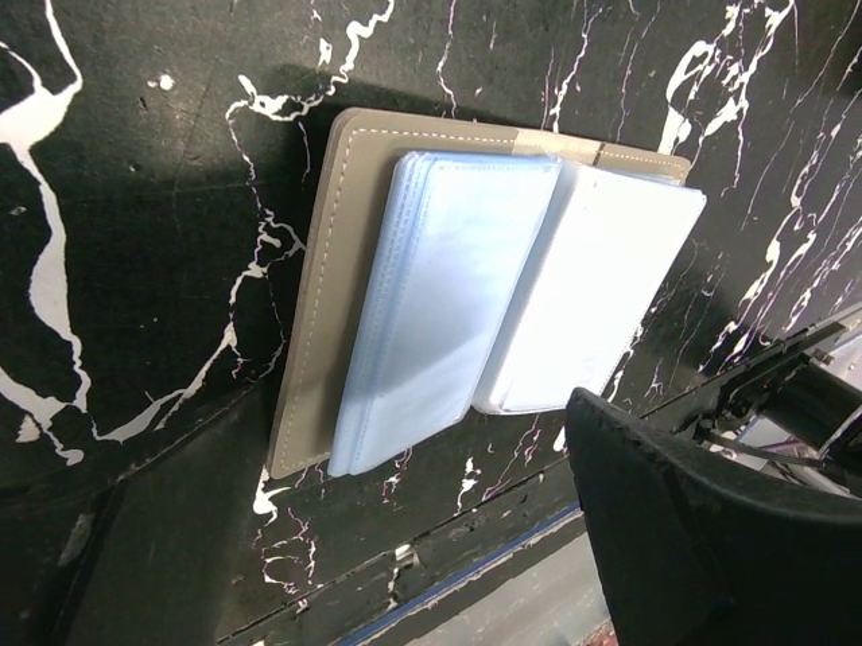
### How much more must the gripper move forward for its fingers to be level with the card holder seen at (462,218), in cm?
1.8 cm.

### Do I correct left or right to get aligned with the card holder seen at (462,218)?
Right.

